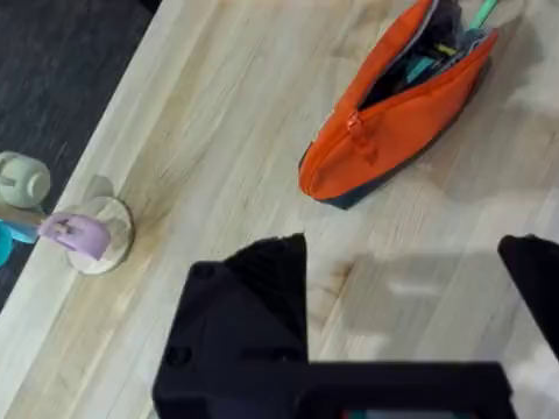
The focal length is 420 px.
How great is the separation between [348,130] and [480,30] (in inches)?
6.99

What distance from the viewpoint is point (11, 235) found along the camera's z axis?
0.441 m

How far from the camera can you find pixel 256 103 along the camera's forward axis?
1.702 feet

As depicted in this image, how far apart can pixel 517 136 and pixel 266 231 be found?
278mm

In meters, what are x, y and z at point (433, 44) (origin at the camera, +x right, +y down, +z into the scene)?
(0.156, -0.167, 0.421)

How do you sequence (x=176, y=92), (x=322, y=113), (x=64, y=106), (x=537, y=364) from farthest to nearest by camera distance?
(x=64, y=106), (x=176, y=92), (x=322, y=113), (x=537, y=364)

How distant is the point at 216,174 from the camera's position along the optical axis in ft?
1.707

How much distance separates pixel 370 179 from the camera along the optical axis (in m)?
0.427

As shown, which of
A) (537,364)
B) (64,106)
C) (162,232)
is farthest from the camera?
(64,106)

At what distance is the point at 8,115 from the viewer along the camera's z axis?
202.7cm

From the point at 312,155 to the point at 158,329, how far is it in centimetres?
28.2

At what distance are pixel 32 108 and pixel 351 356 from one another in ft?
6.714

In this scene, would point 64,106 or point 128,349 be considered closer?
point 128,349

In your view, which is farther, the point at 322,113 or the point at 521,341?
the point at 322,113

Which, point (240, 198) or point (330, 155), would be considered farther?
point (240, 198)

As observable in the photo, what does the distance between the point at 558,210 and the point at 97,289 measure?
1.728ft

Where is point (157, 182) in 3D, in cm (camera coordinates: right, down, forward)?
(-15.3, -3.5, 54.9)

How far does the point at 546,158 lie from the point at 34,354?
0.640 metres

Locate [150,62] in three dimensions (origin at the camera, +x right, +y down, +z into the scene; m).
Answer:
(-0.174, -0.200, 0.593)

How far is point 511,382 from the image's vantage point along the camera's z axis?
0.364 meters

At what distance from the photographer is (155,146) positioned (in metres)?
0.562

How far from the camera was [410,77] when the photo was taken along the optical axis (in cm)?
41.8

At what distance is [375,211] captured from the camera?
1.445ft
